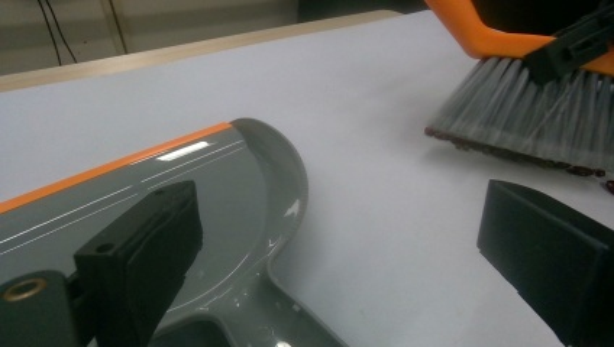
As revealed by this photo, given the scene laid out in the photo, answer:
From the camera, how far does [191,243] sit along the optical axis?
3.44 inches

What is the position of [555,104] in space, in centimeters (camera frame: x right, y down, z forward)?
(16.9, -4.7, 21.2)

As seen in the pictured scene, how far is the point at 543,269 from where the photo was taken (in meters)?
0.069

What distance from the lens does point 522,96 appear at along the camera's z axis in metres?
0.216

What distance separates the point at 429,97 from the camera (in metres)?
0.332

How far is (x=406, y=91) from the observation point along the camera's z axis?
33.8 centimetres

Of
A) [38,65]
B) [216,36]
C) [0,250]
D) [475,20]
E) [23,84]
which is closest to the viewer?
[0,250]

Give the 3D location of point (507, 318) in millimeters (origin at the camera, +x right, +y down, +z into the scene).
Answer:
(99, 72, 154)

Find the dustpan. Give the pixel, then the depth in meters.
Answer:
[217,188], 0.204 meters

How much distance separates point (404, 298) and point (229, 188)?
0.403ft

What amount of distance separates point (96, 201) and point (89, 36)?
1288mm

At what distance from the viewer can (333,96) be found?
318mm

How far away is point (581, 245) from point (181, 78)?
1.106 ft

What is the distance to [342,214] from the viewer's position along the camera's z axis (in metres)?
0.198

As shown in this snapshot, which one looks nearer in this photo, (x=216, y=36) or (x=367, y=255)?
(x=367, y=255)

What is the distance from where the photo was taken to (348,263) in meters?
0.172

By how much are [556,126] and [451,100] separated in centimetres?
7.0

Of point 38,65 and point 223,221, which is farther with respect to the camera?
point 38,65
